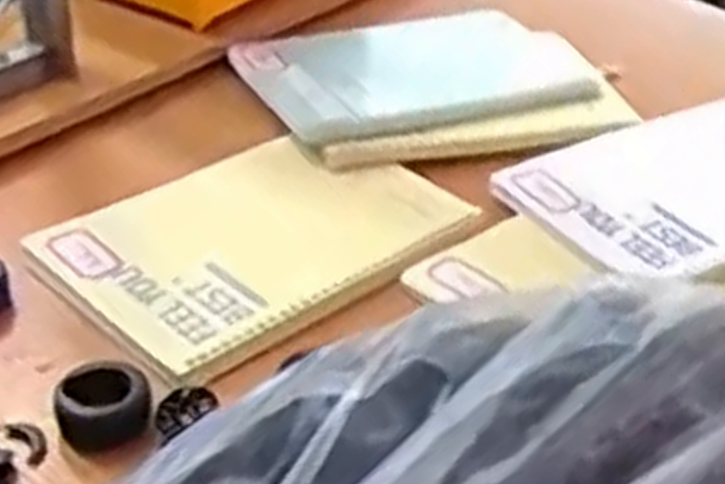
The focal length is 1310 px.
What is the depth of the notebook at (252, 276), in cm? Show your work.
Edge pixels: (22, 245), (479, 210)
Physical size ≈ 28.9 cm
Size in pixels = √((479 − 22)² + (245 − 210)²) = 458 px
Depth = focal length × physical size / size in pixels = 1310 × 28.9 / 458 = 82.7 cm
